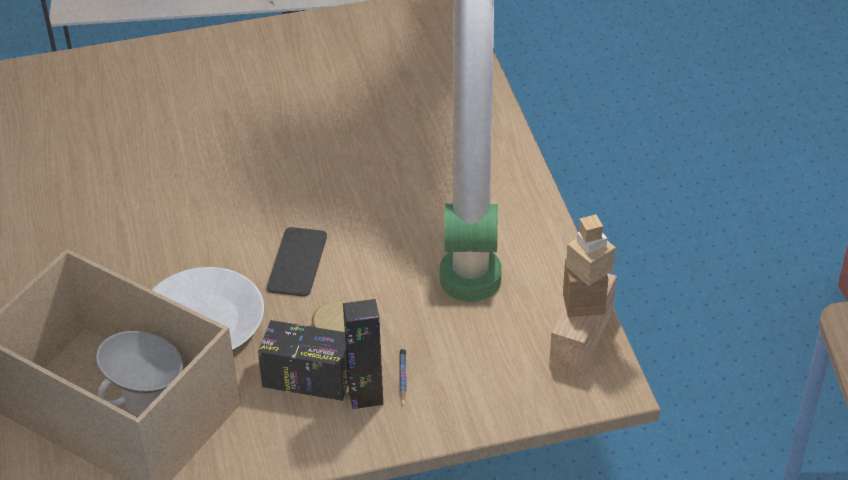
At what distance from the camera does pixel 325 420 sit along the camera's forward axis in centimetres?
236.5

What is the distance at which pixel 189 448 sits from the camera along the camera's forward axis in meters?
2.301

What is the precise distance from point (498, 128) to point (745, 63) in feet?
4.246

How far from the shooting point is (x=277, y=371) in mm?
2375

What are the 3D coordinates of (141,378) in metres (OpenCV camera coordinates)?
(-0.401, 0.197, 2.290)

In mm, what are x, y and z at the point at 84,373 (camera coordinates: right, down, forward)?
(-512, 201, 2431)

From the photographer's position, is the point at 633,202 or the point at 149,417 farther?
the point at 633,202

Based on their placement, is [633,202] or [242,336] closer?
[242,336]

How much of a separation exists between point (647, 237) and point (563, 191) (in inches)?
8.96

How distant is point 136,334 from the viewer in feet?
7.625

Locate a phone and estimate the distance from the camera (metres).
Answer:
(297, 261), 2.585 metres

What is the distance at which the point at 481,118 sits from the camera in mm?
2358

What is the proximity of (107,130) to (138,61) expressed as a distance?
19.5 cm

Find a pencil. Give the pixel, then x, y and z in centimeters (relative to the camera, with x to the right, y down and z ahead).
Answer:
[402, 374], at (-3.2, 20.1, 241.3)

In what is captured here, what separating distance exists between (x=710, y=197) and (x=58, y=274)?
1.689m

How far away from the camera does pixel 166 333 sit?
7.755 feet

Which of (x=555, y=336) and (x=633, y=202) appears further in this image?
(x=633, y=202)

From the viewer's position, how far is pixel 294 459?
7.595ft

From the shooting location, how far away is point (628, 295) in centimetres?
337.5
